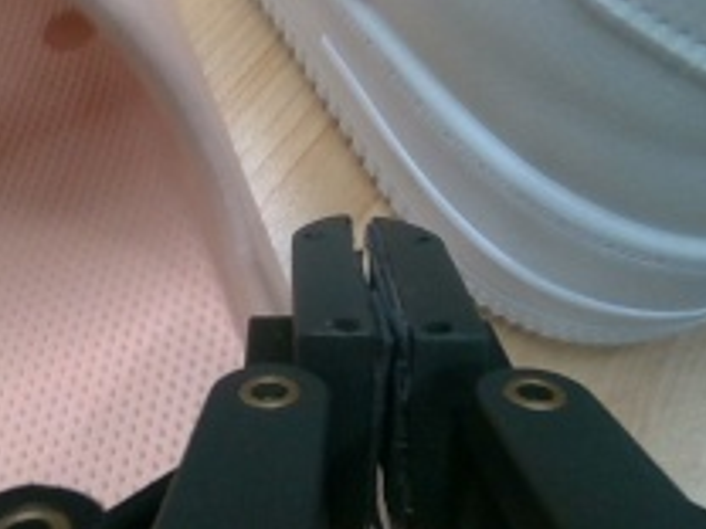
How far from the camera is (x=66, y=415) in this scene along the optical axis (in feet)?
0.419

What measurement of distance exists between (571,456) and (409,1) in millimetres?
76

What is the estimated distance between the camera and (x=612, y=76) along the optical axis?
0.096m

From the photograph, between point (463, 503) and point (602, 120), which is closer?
point (463, 503)

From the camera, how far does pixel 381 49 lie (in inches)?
4.98

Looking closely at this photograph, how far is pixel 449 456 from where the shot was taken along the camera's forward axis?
0.083 metres

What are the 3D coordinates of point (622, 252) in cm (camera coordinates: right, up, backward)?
(4.1, 0.2, -11.6)

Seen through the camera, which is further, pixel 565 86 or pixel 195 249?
pixel 195 249

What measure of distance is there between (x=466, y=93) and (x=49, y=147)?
87 mm

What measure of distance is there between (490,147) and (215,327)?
0.183 ft

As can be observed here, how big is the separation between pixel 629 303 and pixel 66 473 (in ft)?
0.326

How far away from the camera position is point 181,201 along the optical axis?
143 mm

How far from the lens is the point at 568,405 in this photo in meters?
0.075

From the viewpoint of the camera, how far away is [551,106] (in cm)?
10.5

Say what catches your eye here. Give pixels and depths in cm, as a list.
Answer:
- sneaker (649, 72): 9.4 cm

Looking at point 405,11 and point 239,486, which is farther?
point 405,11

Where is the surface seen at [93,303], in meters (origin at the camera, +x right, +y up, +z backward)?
(-0.049, -0.007, -0.137)

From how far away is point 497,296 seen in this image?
137 mm
